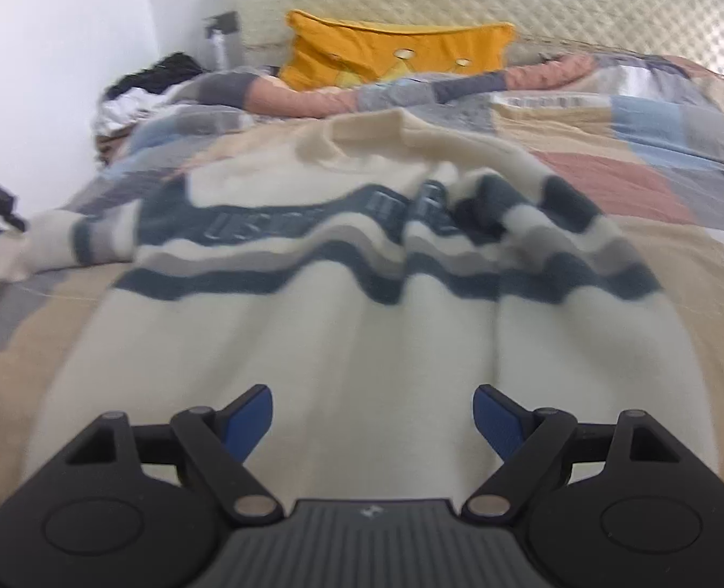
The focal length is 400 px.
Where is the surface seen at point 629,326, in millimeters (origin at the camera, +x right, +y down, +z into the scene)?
(159, 19, 198)

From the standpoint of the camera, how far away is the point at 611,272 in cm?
24.3

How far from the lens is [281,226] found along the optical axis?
0.422m

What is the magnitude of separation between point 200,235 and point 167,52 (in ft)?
4.787

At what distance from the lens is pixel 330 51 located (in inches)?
37.16

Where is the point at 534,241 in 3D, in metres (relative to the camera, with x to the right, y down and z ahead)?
(0.126, -0.039, 0.271)

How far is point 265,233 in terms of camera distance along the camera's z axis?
40.9 cm

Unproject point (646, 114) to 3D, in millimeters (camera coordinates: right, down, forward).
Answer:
(552, -353, 573)

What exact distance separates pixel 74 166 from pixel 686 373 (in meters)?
1.558

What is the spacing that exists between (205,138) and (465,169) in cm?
59.5

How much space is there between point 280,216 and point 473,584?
1.426 ft

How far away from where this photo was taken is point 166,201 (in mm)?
488

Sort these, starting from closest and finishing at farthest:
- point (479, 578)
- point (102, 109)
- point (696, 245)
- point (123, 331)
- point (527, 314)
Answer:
point (479, 578) → point (527, 314) → point (123, 331) → point (696, 245) → point (102, 109)

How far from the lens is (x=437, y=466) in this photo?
0.618 ft

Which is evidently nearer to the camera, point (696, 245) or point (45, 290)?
point (696, 245)

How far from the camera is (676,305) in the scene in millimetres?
268

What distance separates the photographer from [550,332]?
9.16 inches

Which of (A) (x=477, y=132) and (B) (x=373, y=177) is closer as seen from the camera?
(B) (x=373, y=177)

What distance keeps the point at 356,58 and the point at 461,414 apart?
100.3 centimetres

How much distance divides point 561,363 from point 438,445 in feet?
0.295

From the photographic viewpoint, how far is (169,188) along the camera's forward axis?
50.9 centimetres

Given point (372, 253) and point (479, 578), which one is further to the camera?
point (372, 253)

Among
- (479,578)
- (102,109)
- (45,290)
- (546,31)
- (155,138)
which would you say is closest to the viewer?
(479,578)
